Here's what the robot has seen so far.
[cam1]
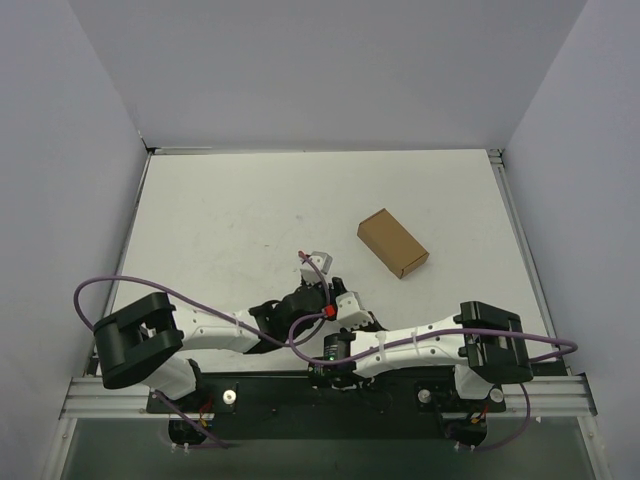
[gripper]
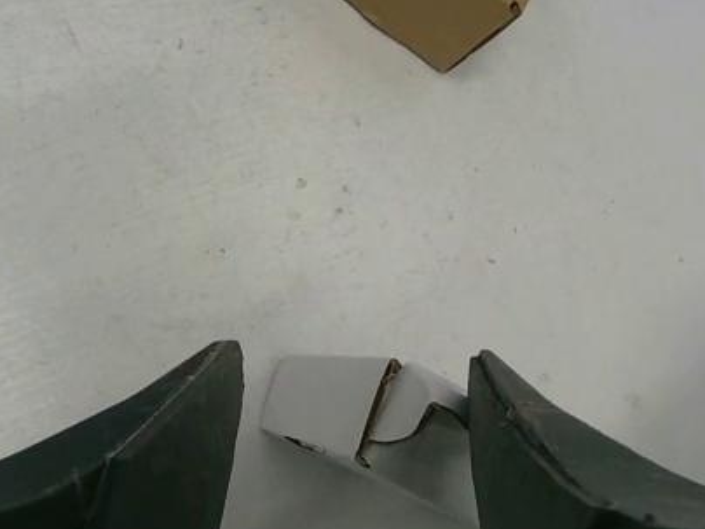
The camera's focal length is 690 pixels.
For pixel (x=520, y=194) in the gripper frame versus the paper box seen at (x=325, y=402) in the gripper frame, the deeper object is pixel (x=520, y=194) in the gripper frame.
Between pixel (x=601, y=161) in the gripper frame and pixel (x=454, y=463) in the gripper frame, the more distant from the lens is pixel (x=601, y=161) in the gripper frame.
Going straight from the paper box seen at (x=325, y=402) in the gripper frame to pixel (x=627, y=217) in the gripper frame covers 217 millimeters.
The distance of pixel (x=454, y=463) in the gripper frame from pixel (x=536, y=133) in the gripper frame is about 205 millimeters.
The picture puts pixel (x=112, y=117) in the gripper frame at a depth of 229 millimeters.
